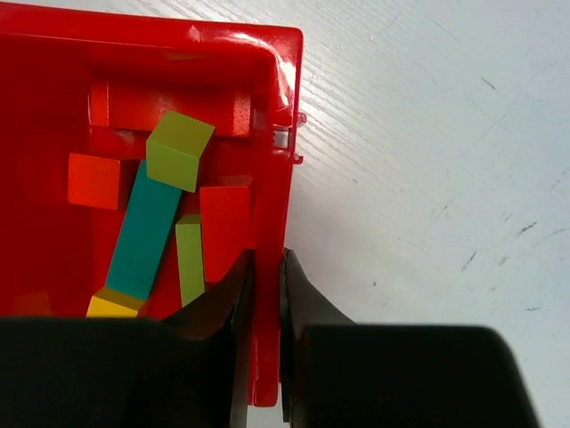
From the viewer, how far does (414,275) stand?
0.744 feet

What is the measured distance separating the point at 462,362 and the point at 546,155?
245mm

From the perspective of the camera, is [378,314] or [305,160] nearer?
[305,160]

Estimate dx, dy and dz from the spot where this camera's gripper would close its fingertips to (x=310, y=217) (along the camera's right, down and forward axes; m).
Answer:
(0.021, -0.018, 0.061)

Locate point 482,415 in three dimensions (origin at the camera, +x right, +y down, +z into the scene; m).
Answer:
(0.017, 0.016, 0.029)

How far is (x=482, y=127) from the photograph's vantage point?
8.27 inches

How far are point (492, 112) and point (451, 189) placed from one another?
0.051 meters

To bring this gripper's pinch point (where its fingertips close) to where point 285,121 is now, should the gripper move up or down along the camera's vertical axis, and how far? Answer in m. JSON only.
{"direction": "up", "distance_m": 0.049}

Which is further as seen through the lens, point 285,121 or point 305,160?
point 305,160

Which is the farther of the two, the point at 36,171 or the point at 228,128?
the point at 228,128

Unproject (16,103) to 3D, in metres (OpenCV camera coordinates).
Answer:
(-0.103, -0.044, 0.132)

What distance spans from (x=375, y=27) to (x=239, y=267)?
156mm

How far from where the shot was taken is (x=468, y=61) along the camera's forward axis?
0.201 meters

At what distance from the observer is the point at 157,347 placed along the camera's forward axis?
3.7 centimetres

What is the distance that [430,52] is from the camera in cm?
19.7

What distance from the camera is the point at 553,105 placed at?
0.695 feet

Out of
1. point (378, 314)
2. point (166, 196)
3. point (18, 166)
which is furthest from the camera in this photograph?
point (378, 314)

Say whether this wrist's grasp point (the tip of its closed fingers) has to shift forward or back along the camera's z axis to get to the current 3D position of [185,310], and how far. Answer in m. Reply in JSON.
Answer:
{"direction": "back", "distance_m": 0.065}

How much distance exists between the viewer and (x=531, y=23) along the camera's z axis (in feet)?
0.656

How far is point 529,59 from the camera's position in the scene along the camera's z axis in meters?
0.204

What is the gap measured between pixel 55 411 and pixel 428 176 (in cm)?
21.7

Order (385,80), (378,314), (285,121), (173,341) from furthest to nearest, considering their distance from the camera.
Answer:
(378,314) → (385,80) → (285,121) → (173,341)

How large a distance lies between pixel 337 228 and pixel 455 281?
90mm

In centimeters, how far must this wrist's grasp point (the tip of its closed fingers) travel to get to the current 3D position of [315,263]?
7.4

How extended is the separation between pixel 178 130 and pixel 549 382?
310 mm

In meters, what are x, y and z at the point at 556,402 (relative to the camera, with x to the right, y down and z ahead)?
(0.205, 0.139, 0.262)

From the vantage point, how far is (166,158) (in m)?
0.158
